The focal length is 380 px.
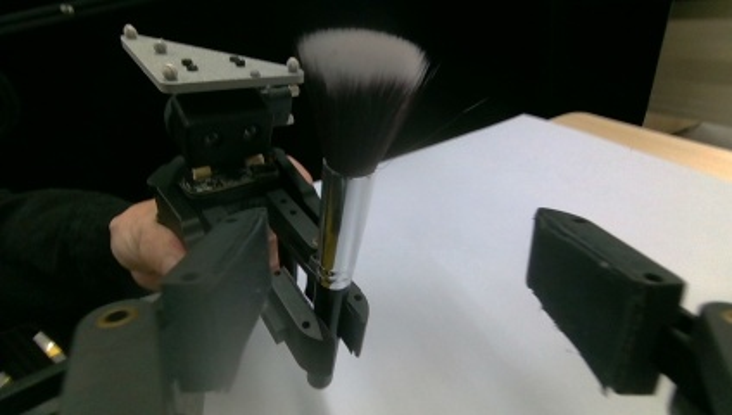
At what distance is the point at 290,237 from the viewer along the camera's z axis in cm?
18.8

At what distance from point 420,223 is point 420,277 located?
0.084 m

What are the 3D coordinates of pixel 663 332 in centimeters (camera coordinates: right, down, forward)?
(5.1, 2.2, 6.4)

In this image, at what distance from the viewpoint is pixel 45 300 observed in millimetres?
293

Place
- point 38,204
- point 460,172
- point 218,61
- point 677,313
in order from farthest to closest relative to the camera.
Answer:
point 460,172
point 38,204
point 218,61
point 677,313

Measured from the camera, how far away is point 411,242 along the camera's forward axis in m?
0.376

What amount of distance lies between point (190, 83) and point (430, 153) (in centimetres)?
43.0

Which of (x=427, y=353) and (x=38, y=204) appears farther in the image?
(x=38, y=204)

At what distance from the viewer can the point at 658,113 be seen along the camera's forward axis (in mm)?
1406

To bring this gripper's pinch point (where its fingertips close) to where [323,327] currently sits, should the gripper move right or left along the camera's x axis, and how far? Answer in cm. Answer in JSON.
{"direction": "left", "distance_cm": 2.3}

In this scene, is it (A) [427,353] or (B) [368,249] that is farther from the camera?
(B) [368,249]

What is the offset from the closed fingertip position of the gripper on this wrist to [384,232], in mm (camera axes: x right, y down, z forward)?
(11, 22, 290)

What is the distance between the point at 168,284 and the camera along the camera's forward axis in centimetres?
6.6

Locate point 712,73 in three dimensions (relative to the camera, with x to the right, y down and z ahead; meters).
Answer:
(1.134, -0.433, 1.220)

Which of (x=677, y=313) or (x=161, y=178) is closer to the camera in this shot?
(x=677, y=313)

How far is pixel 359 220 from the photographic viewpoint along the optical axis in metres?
0.104

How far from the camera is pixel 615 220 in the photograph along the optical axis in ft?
1.116

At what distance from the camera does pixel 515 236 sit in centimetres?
35.3

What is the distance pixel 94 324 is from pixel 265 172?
5.76 inches

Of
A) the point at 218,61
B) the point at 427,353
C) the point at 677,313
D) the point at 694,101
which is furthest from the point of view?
the point at 694,101

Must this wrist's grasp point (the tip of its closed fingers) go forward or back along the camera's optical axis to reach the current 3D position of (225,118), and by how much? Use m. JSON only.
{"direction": "forward", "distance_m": 0.068}

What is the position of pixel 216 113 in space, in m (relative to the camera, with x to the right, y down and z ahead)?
(-0.071, -0.044, 0.179)

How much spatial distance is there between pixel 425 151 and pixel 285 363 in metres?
0.377

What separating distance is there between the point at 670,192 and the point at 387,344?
311mm

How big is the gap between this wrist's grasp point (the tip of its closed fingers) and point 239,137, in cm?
11.6

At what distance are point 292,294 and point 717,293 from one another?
0.293 meters

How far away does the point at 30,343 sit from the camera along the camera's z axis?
1.161 metres
